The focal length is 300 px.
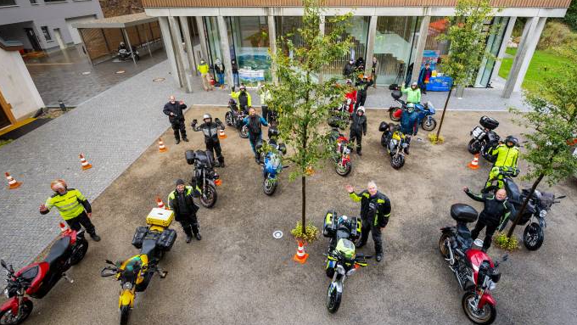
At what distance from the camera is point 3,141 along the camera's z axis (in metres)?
12.5

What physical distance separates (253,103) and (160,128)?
4.74 meters

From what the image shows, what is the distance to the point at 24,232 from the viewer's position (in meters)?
7.88

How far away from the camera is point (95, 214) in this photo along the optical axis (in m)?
8.51

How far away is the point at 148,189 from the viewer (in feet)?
30.8

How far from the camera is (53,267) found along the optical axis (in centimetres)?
618

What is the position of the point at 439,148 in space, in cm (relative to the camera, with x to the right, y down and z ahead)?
(589, -57, 1138)

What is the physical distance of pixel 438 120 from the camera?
1332 cm

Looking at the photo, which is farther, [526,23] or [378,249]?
[526,23]

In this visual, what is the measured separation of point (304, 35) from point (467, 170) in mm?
7726

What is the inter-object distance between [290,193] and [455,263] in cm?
464

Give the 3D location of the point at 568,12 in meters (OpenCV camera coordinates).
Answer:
(27.06, -14.50, 27.76)

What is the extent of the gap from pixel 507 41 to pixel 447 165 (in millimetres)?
10848

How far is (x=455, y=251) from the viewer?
628 cm

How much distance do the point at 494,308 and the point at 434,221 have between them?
282 centimetres

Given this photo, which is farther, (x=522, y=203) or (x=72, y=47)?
(x=72, y=47)

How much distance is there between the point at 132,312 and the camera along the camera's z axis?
600 centimetres

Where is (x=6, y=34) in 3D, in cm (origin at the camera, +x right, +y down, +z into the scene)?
(-2450, -1116, 2627)

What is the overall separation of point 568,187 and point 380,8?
416 inches

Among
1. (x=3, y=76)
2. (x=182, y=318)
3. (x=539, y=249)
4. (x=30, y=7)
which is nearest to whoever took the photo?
(x=182, y=318)

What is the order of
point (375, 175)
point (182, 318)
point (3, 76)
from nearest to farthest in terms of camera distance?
point (182, 318), point (375, 175), point (3, 76)

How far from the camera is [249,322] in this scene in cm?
573

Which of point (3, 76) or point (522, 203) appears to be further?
point (3, 76)
